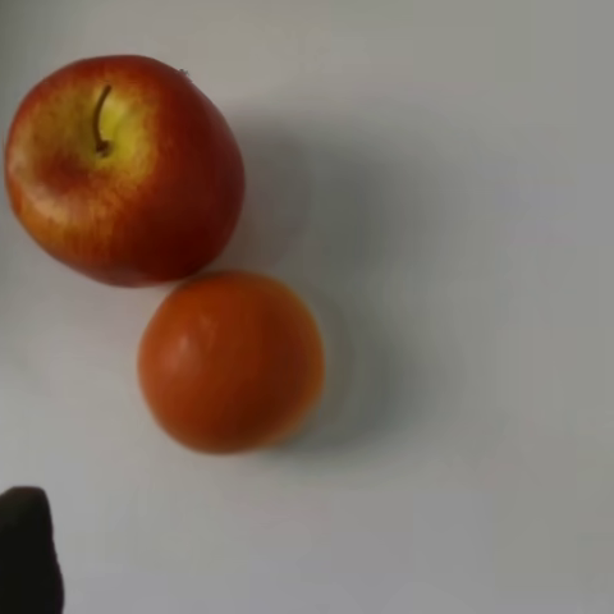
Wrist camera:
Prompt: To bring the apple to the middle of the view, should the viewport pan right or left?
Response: left

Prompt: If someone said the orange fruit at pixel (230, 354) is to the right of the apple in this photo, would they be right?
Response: yes

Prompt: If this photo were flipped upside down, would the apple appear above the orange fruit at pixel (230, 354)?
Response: no

